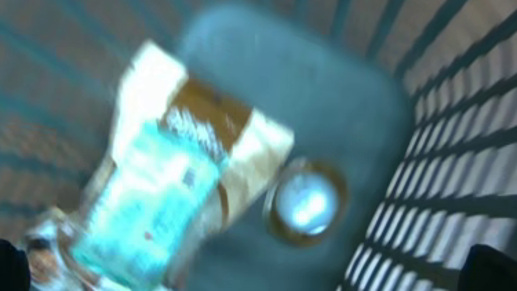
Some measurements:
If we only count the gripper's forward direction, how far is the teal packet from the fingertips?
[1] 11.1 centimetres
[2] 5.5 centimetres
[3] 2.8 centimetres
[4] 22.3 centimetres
[4]
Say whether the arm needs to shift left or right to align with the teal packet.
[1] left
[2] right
[1]
